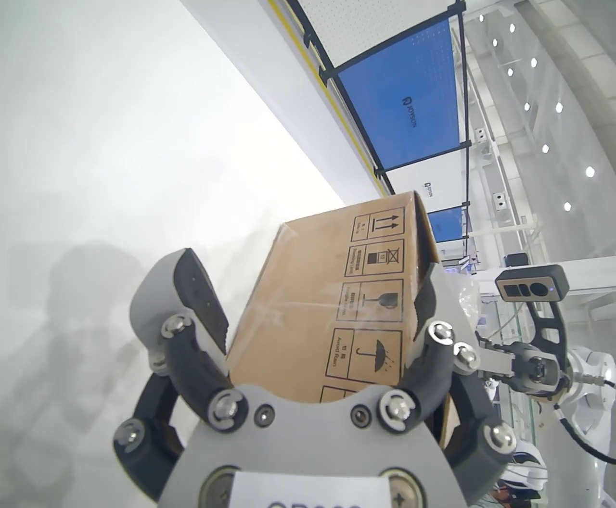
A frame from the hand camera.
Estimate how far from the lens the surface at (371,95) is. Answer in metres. The camera depth at the surface at (371,95) is 2.18 m.
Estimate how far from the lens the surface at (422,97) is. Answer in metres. The camera depth at the surface at (422,97) is 2.15 m.
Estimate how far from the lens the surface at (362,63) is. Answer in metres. The camera depth at the surface at (362,63) is 1.91 m.
